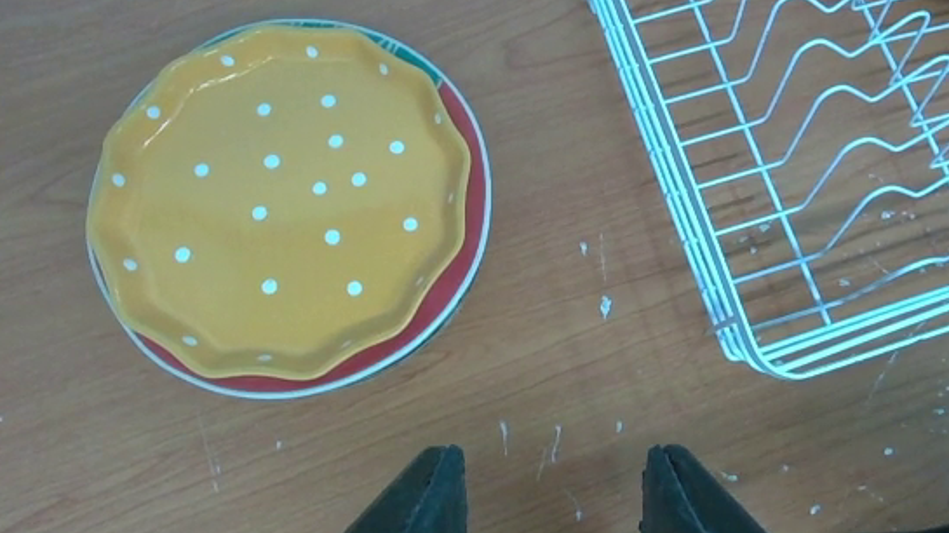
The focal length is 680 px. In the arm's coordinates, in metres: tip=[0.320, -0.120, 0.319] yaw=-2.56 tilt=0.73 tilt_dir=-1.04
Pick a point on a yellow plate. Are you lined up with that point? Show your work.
Yellow plate: pixel (275, 209)
Spot straight below the gripper: (529, 457)
Gap right in the picture ≈ -0.137 m
Gap up in the picture ≈ 0.127 m
Picture right, in the arm's axes = (cos(yaw), sin(yaw)) = (cos(-2.56), sin(-2.56)) = (-0.836, -0.549)
Picture up, in the arm's axes = (-sin(yaw), cos(yaw)) = (0.549, -0.836)
Move = gap right · picture right + gap up · picture up = -0.137 · (-0.836, -0.549) + 0.127 · (0.549, -0.836) = (0.184, -0.031) m
Target = tip + move = (0.320, -0.120) + (0.184, -0.031) = (0.504, -0.151) m
Distance to move = √(0.184² + (-0.031)²) = 0.187 m
Lined up (within 0.02 m)? 0.187 ≥ 0.02, so no
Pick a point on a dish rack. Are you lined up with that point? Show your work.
Dish rack: pixel (874, 147)
Spot straight below the gripper: (529, 457)
Gap right in the picture ≈ 0.227 m
Gap up in the picture ≈ 0.193 m
Picture right, in the arm's axes = (cos(yaw), sin(yaw)) = (cos(-2.56), sin(-2.56)) = (-0.836, -0.549)
Picture up, in the arm's axes = (-sin(yaw), cos(yaw)) = (0.549, -0.836)
Move = gap right · picture right + gap up · picture up = 0.227 · (-0.836, -0.549) + 0.193 · (0.549, -0.836) = (-0.084, -0.286) m
Target = tip + move = (0.320, -0.120) + (-0.084, -0.286) = (0.236, -0.406) m
Distance to move = √((-0.084)² + (-0.286)²) = 0.298 m
Lined up (within 0.02 m)? 0.298 ≥ 0.02, so no
